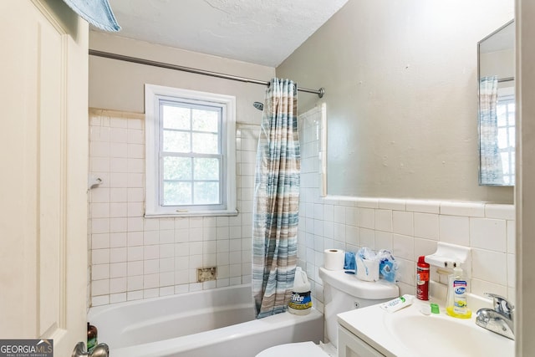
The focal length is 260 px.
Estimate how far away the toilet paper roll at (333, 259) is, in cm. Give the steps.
Edges: (334, 248), (334, 270)
Actual size ≈ 12.2 cm
Size in pixels = 270 - 248 = 22 px
Depth = focal length · actual size / size in pixels = 260 · 12.2 / 22 = 144.2 cm
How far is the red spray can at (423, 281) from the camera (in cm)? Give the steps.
Edges: (422, 255), (422, 300)
Actual size ≈ 18.7 cm
Size in pixels = 300 - 255 = 45 px
Depth = focal length · actual size / size in pixels = 260 · 18.7 / 45 = 108.0 cm
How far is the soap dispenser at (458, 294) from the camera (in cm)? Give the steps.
Edges: (455, 265), (461, 318)
Actual size ≈ 19.6 cm
Size in pixels = √((461 - 455)² + (318 - 265)²) = 53 px
Depth = focal length · actual size / size in pixels = 260 · 19.6 / 53 = 96.2 cm
